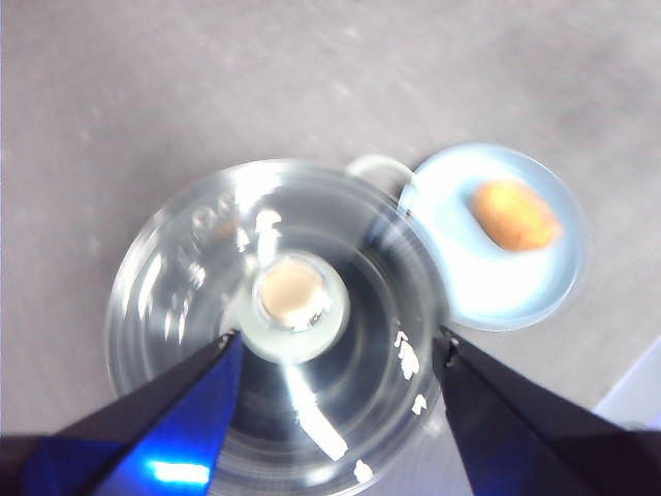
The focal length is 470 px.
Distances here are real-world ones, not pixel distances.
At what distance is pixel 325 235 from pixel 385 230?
0.055 meters

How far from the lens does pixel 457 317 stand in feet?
1.586

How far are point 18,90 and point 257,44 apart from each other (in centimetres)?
27.8

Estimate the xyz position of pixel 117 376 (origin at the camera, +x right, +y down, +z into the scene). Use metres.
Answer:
(-0.148, 0.085, 0.315)

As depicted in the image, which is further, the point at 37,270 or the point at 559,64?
the point at 559,64

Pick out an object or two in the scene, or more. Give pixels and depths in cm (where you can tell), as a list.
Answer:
- lid (279, 320): 28.0 cm
- plate (454, 290)
- knob (289, 293): 28.1 cm
- potato (513, 215): 46.9 cm

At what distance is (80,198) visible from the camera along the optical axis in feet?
1.630

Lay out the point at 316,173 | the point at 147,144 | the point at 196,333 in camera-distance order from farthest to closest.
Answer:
1. the point at 147,144
2. the point at 196,333
3. the point at 316,173

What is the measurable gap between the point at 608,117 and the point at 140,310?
1.902 ft

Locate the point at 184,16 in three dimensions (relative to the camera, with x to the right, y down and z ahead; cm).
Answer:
(-19.1, -29.0, 58.7)

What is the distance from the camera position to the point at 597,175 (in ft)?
1.835

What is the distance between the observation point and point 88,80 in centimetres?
54.5

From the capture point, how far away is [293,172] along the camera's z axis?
1.199ft

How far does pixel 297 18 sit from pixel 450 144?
0.838 ft

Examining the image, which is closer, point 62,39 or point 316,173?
point 316,173

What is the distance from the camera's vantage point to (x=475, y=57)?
60.4 centimetres

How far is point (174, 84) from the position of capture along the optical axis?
21.76 inches

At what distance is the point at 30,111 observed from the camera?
0.526 meters
